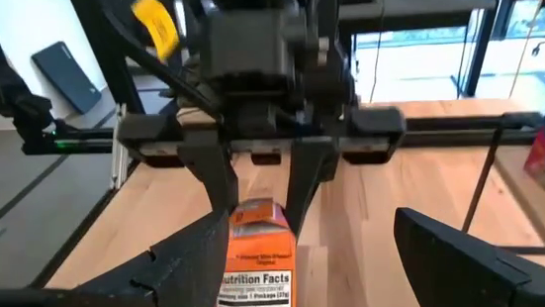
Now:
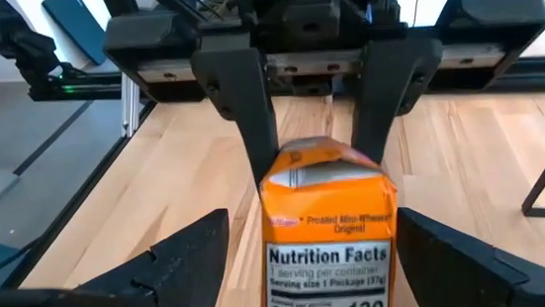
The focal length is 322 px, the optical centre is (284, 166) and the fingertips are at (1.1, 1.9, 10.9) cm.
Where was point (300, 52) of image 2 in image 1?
[253, 139]
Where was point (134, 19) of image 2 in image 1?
[140, 118]
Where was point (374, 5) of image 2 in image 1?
[300, 111]
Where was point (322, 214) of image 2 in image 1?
[250, 253]
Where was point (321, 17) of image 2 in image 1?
[263, 125]
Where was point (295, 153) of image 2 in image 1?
[240, 213]
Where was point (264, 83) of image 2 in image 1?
[226, 165]
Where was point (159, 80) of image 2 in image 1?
[154, 154]
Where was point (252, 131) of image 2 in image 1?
[217, 196]
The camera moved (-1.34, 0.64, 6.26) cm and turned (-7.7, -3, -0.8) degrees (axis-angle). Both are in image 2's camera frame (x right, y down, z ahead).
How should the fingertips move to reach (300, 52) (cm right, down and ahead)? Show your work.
In image 1: (253, 139)
Lens distortion: small
Without the rotation = (253, 139) rotated by (7.7, 3, 0.8) degrees = (270, 95)
Shift in y = 95 - 52 = 43 px
Pixels from centre = 95 - 166 = -71 px
Depth = (focal length * move down - pixels from centre * move ahead) / shift = (322 * 0.64 - (-71) * 6.26) / 43 = (206.08 - (-444.46)) / 43 = 650.54 / 43 = 15.1 cm
Right of the camera = (x - centre x) * depth / focal length = (300 - 284) * 15.1 / 322 = 0.8 cm
Down from the camera = (y - centre y) * depth / focal length = (52 - 166) * 15.1 / 322 = -5.3 cm
From the fingertips = (right, down, depth) - fingertips = (0.8, -5.3, 15.1) - (1.1, 1.9, 10.9) = (-0.3, -7.2, 4.2) cm
Between the fingers? no
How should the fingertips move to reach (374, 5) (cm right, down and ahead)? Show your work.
In image 1: (300, 111)
Lens distortion: small
Without the rotation = (300, 111) rotated by (7.7, 3, 0.8) degrees = (319, 65)
Shift in y = 65 - 5 = 60 px
Pixels from centre = 65 - 166 = -101 px
Depth = (focal length * move down - pixels from centre * move ahead) / shift = (322 * 0.64 - (-101) * 6.26) / 60 = (206.08 - (-632.26)) / 60 = 838.34 / 60 = 14.0 cm
Right of the camera = (x - centre x) * depth / focal length = (374 - 284) * 14.0 / 322 = 3.9 cm
Down from the camera = (y - centre y) * depth / focal length = (5 - 166) * 14.0 / 322 = -7.0 cm
From the fingertips = (right, down, depth) - fingertips = (3.9, -7.0, 14.0) - (1.1, 1.9, 10.9) = (2.8, -8.9, 3.1) cm
Between the fingers? no
